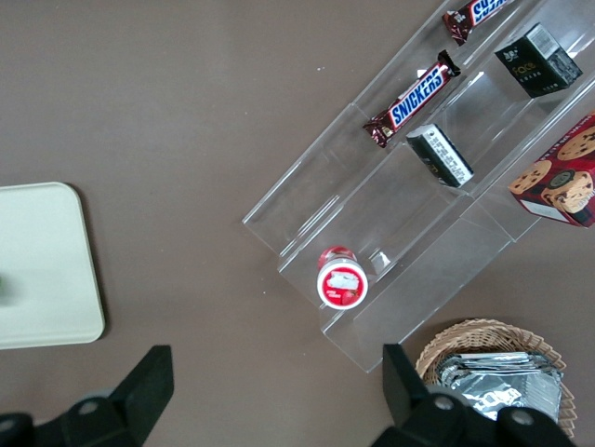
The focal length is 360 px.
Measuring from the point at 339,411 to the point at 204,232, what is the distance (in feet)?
1.24

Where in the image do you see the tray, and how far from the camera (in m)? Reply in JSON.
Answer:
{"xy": [43, 270], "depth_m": 0.578}

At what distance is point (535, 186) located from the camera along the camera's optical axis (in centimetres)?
34.4

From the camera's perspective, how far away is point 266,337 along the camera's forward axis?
1.926 feet

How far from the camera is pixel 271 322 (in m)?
0.58

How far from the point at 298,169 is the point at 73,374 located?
1.712 ft

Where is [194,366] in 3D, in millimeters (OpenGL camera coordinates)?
(-180, -240, -601)

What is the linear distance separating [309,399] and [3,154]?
0.62m

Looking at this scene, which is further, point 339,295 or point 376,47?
point 376,47

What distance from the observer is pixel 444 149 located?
38.4 cm

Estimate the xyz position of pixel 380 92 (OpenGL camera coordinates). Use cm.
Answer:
(11.3, 18.8, -51.2)

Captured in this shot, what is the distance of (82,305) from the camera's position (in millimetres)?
586

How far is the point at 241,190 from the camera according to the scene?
545 mm

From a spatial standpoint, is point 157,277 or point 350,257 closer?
point 350,257

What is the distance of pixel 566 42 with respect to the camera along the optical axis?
481mm

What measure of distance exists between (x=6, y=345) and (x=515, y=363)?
0.81 m

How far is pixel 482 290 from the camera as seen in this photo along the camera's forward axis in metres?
0.56

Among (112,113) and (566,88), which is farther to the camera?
(112,113)
